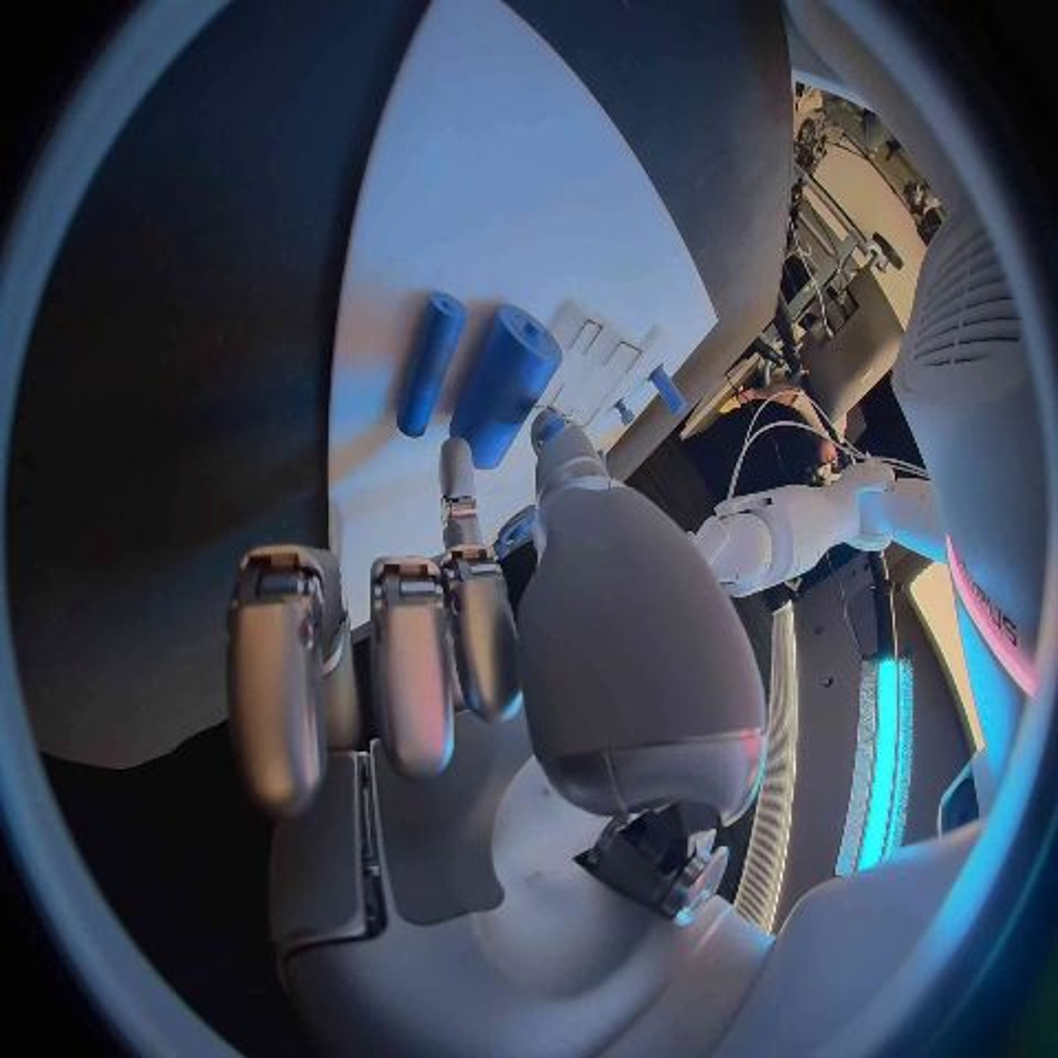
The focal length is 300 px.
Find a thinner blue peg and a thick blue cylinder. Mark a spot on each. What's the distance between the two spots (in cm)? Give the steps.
Thinner blue peg: at (430, 360), depth: about 9.8 cm
Thick blue cylinder: at (503, 380), depth: about 11.3 cm
Offset in the image plane: about 2.6 cm
Depth offset = 11.3 - 9.8 = 1.5 cm
Straight-line distance = sqrt(offset in the image plane^2 + depth offset^2) = sqrt(2.6^2 + 1.5^2) = 3.0 cm
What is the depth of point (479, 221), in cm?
7.9
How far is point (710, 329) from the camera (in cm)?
29.0
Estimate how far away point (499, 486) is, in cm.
26.5
